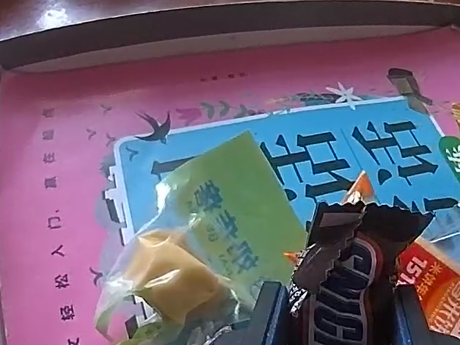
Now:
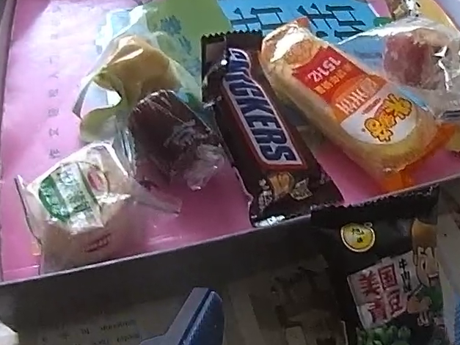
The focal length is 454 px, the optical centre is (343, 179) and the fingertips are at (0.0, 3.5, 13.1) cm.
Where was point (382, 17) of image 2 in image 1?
[448, 138]
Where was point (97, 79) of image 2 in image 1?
[125, 293]
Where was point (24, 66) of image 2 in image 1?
[18, 232]
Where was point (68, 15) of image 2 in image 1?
[65, 146]
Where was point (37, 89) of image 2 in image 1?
[40, 273]
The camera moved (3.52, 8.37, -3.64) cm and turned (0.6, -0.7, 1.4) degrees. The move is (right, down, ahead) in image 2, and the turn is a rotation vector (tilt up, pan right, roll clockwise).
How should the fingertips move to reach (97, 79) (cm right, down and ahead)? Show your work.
Same point in image 1: (125, 293)
Lens distortion: too large to triangulate
Estimated depth ≈ 16.3 cm
Right of the camera ≈ -10.0 cm
Down from the camera ≈ -4.1 cm
Offset = (right, down, depth) − fingertips = (-10.0, -4.1, 16.3) − (0.0, 3.5, 13.1) = (-10.0, -7.6, 3.2) cm
Is that point where the fingertips would close? no
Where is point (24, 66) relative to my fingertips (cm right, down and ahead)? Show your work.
Same point in image 1: (18, 232)
Lens distortion: too large to triangulate
Estimated depth ≈ 18.3 cm
Right of the camera ≈ -16.1 cm
Down from the camera ≈ -5.7 cm
Offset = (right, down, depth) − fingertips = (-16.1, -5.7, 18.3) − (0.0, 3.5, 13.1) = (-16.1, -9.2, 5.2) cm
Is that point where the fingertips would close? no
